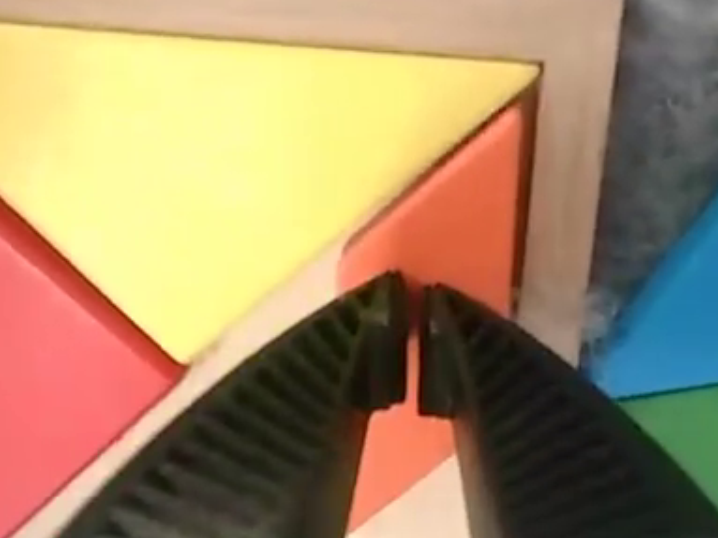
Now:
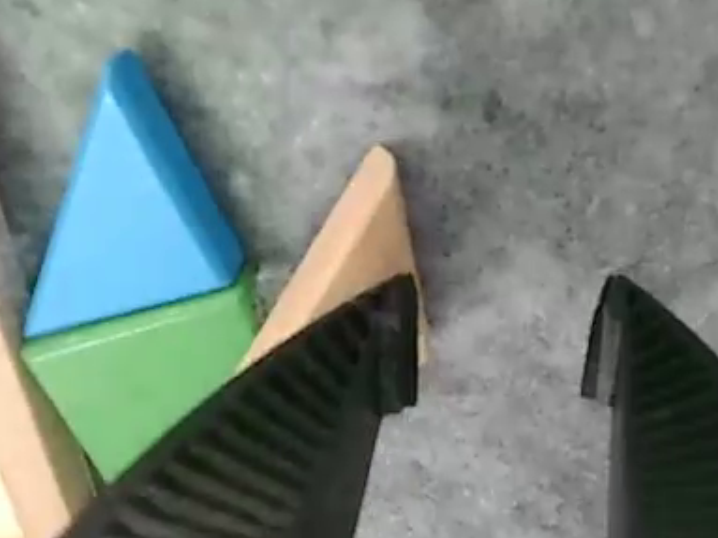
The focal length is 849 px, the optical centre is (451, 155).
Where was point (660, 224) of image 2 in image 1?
out of view
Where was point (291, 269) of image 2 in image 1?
out of view
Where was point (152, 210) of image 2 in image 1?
out of view
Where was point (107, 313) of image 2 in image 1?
[675, 386]
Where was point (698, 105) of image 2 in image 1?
out of view
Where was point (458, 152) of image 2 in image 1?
out of view
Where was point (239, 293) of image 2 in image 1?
out of view
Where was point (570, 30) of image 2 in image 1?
out of view
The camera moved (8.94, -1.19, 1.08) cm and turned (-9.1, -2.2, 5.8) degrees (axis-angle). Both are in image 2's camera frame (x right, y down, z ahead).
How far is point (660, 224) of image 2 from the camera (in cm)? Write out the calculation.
In image 1: out of view, so can't triangulate
Depth: about 11.9 cm
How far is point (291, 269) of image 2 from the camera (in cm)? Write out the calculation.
In image 1: out of view, so can't triangulate
Depth: about 12.5 cm
